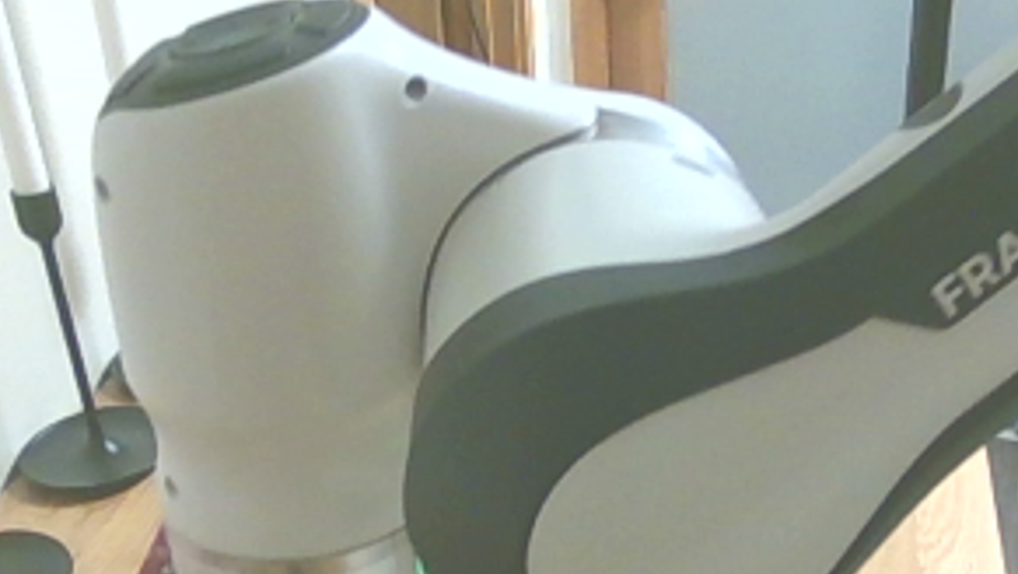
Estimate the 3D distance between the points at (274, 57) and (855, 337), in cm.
15.0
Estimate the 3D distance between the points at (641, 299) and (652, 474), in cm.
3.4
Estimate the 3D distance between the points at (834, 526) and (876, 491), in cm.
1.1
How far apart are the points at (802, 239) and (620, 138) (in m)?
0.091
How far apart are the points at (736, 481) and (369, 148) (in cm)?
12.5
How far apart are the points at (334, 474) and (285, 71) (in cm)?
10.5
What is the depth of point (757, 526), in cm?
27.2
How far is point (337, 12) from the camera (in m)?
0.343
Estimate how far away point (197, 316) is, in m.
0.336
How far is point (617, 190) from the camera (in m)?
0.322
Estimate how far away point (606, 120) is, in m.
0.358
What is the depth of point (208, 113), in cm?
31.8
